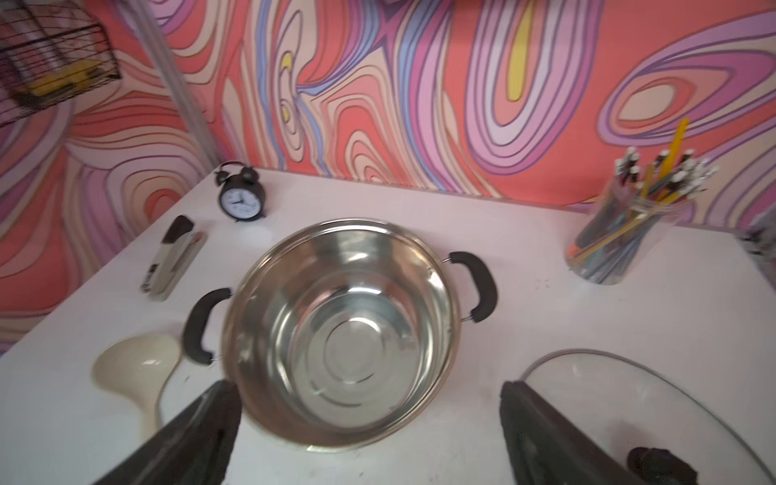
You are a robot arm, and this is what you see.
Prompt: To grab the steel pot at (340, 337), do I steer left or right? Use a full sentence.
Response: In this image, the steel pot at (340, 337) sits on the gripper's left.

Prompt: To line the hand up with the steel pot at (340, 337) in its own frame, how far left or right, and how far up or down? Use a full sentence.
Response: To center the steel pot at (340, 337) on the tool axis, the gripper moves 5.7 cm left and 21.0 cm down.

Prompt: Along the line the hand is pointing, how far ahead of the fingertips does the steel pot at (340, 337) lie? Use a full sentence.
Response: In the gripper's forward direction, the gap from the tips to the steel pot at (340, 337) measures 23.9 cm.

